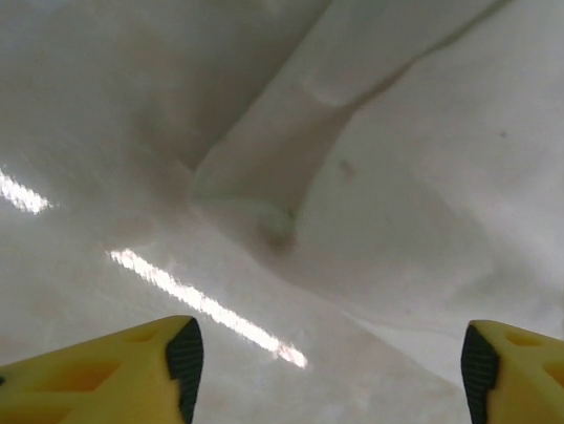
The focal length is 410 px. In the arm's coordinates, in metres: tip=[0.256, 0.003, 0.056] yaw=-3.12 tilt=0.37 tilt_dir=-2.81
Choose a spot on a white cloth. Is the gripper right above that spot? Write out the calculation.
White cloth: at (471, 164)
Spot straight below the gripper: (284, 250)
Offset right in the image ≈ 0.067 m
Offset up in the image ≈ 0.023 m
Image right, in the arm's axes = (cos(yaw), sin(yaw)) = (cos(-3.12), sin(-3.12)) = (-1.000, -0.022)
Image up, in the arm's axes = (-sin(yaw), cos(yaw)) = (0.022, -1.000)
Move = offset right × image right + offset up × image up = 0.067 × (-1.000, -0.022) + 0.023 × (0.022, -1.000) = (-0.066, -0.024) m
Target = tip + move = (0.256, 0.003) + (-0.066, -0.024) = (0.190, -0.021) m
Length of the move = √((-0.066)² + (-0.024)²) = 0.070 m
Lined up (within 0.02 m)? 0.070 ≥ 0.02, so no
